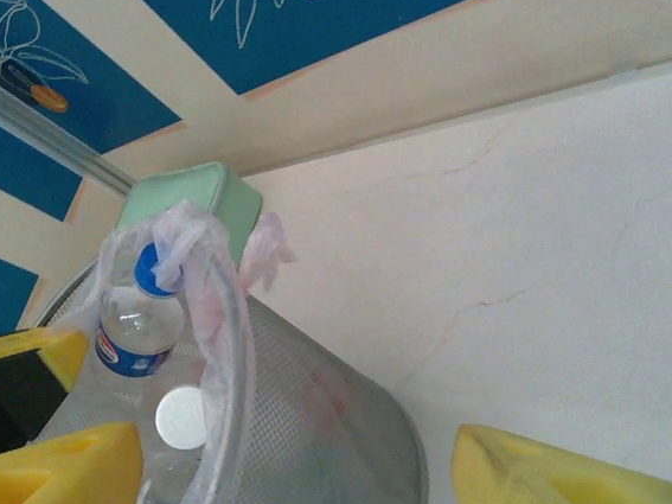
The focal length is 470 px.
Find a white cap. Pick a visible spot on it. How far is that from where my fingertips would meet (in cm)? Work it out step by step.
Where the fingertips would meet: pixel (297, 445), depth ≈ 9.4 cm
White cap: pixel (180, 418), depth ≈ 23.7 cm
Ahead = object depth - fingertip depth = 23.7 - 9.4 = 14.3 cm
Right of the fingertips ≈ -5.7 cm
Down from the fingertips ≈ 3.7 cm
Distance = √(ahead² + right² + down²) = √(14.3² + (-5.7)² + 3.7²) = 15.8 cm
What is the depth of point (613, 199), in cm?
41.1
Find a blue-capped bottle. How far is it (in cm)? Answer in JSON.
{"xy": [139, 320], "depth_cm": 29.9}
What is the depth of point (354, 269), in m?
0.56
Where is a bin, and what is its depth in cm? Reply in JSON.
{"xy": [315, 458], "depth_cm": 28.2}
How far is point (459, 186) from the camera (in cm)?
51.4
